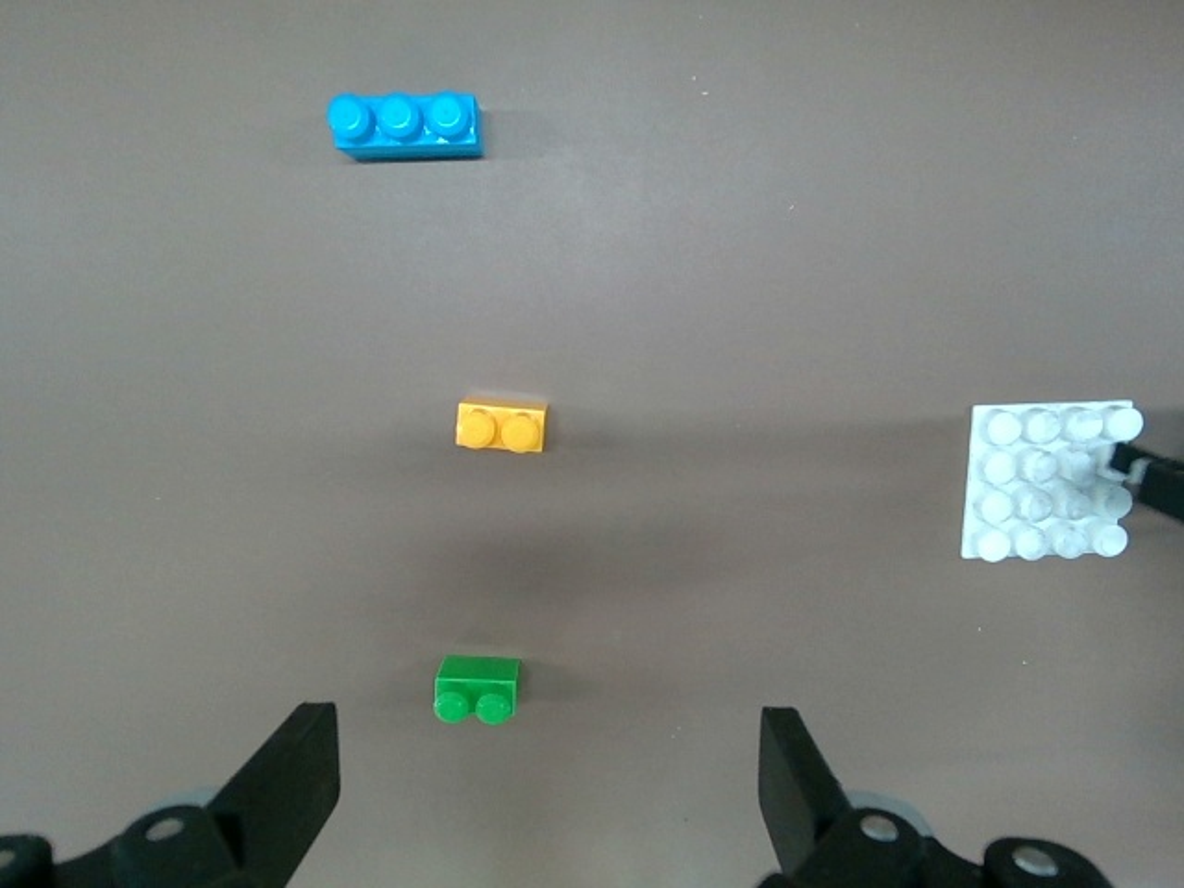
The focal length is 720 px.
longest dimension the yellow block
Tell me briefly.
About 6.1 cm, I think.
longest dimension the blue three-stud brick at (x=376, y=128)
Tell me briefly.
About 9.5 cm, I think.
Does the green two-stud brick at (x=474, y=685) measure wider than 3 cm across? Return a boolean.
true
